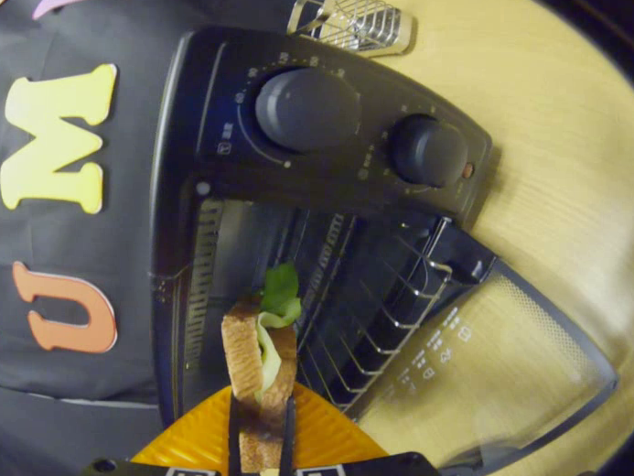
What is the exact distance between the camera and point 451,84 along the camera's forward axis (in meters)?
0.19

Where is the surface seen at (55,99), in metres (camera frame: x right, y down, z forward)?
(-0.499, -0.366, 0.370)

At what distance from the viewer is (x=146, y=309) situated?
59.7 centimetres

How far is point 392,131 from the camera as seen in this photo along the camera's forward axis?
0.368 ft

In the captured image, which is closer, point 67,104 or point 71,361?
point 67,104

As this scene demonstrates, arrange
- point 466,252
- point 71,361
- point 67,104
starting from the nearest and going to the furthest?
point 466,252
point 67,104
point 71,361

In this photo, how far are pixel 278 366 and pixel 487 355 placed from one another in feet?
0.44

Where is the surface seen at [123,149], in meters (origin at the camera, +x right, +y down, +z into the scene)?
(-0.354, -0.210, 0.464)

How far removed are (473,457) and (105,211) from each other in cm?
69.4

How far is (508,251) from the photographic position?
0.15 m

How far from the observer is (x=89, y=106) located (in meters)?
0.41

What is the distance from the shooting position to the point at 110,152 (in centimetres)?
45.8

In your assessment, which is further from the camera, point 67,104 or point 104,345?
point 104,345

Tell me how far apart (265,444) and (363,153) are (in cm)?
14.6

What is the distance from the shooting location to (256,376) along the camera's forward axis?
0.368ft

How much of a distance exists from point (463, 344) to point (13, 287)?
3.056 ft

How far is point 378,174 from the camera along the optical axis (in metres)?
0.12

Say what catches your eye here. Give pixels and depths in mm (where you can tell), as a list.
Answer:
- black toaster oven (326,145): 93 mm
- wire rack (391,306)
